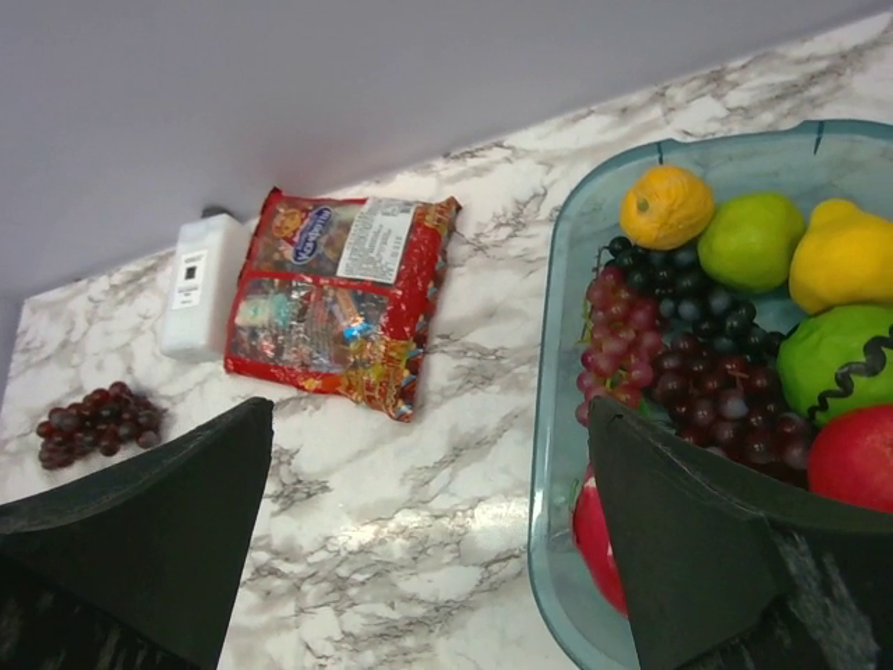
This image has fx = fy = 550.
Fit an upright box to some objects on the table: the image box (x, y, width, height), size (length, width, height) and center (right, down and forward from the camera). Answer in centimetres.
- red snack bag: [225, 188, 235, 234], [21.9, 20.4, 5.0], [-11.1, -4.1, 55.2] cm

